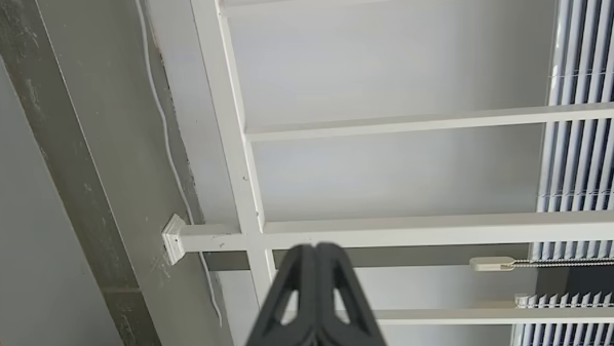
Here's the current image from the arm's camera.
<question>Compute the norm of the vector from pixel (8, 120) to pixel (187, 61).
(A) 40.7 centimeters
(B) 9.5 centimeters
(C) 4.6 centimeters
(D) 19.7 centimeters</question>
<answer>A</answer>
<question>Along the viewing direction, how far away is pixel (25, 322)?
(A) 268.6 centimeters
(B) 130.9 centimeters
(C) 550.9 centimeters
(D) 63.8 centimeters</question>
<answer>D</answer>
<question>i need the depth for pixel (499, 261)
(A) 96.3 centimeters
(B) 184.8 centimeters</question>
<answer>A</answer>
<question>Tell me how far into the scene pixel (50, 243) sits, measured from the camera.
(A) 39.5 centimeters
(B) 22.1 centimeters
(C) 125.7 centimeters
(D) 70.4 centimeters</question>
<answer>D</answer>
<question>How far would I have to move to get from pixel (245, 229) to pixel (50, 243) in a straight line?
(A) 31.6 centimeters
(B) 14.8 centimeters</question>
<answer>A</answer>
<question>In three-dimensional space, how far apart are pixel (499, 261) and pixel (25, 322)?
(A) 50.0 centimeters
(B) 81.4 centimeters</question>
<answer>B</answer>
